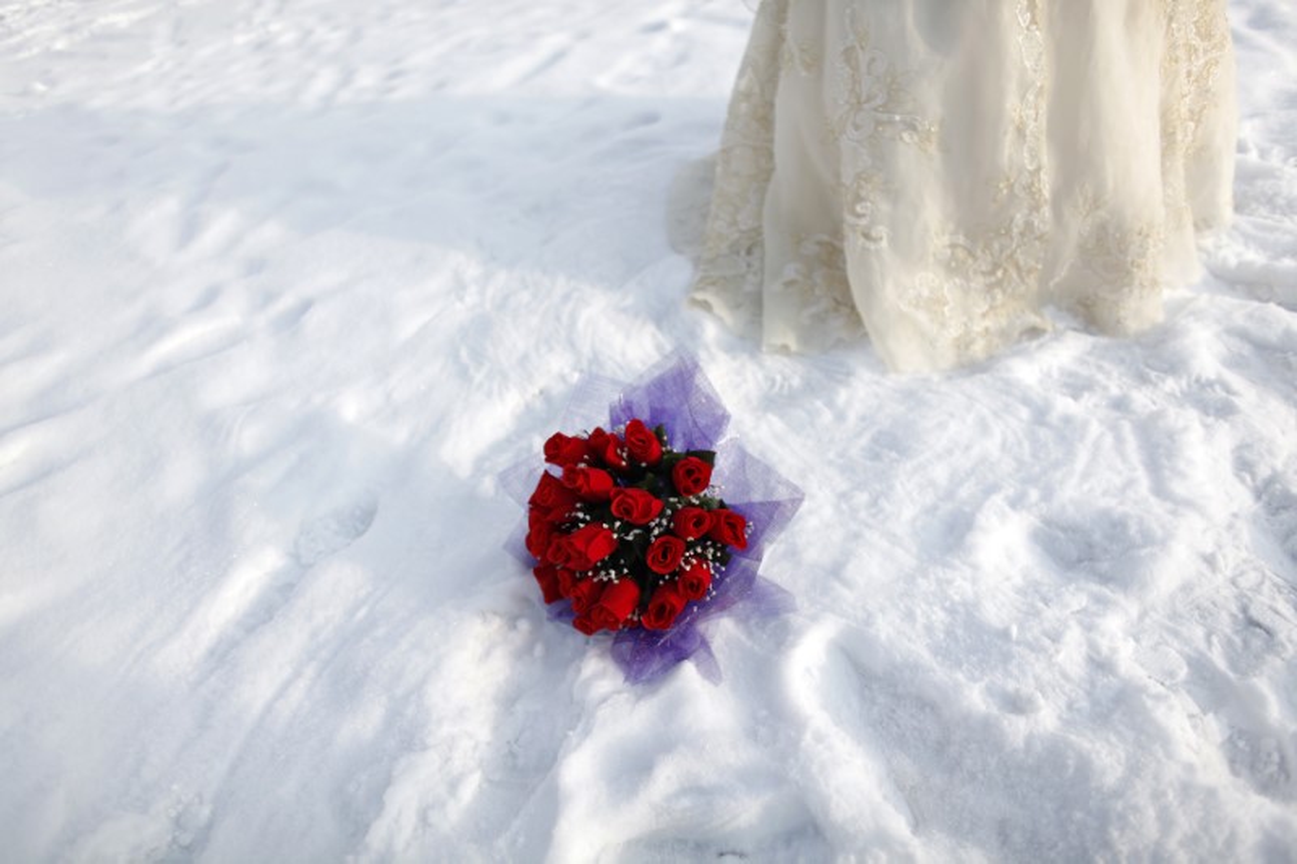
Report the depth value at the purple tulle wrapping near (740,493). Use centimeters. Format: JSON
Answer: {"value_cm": 139.1}
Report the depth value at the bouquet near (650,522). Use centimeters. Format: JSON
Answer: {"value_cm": 127.3}
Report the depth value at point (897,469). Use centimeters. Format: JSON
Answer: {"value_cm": 149.1}
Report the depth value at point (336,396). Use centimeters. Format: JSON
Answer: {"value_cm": 173.5}
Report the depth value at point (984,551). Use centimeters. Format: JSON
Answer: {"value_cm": 135.8}
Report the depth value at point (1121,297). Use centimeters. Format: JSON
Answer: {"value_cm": 161.7}
